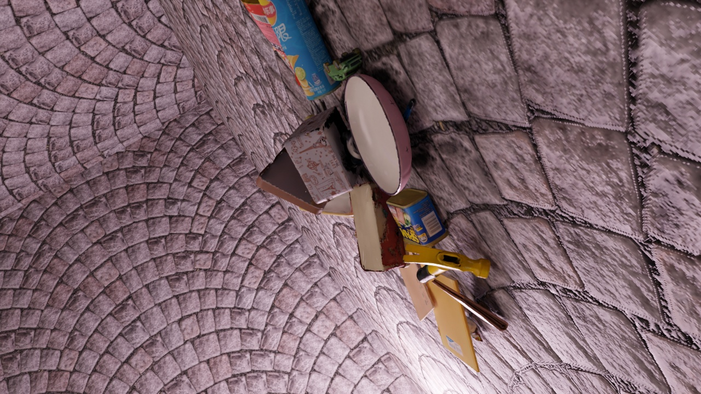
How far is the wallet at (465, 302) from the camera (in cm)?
88.2
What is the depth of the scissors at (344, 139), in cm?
113.5
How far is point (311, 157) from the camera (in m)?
0.872
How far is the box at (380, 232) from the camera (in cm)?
94.4
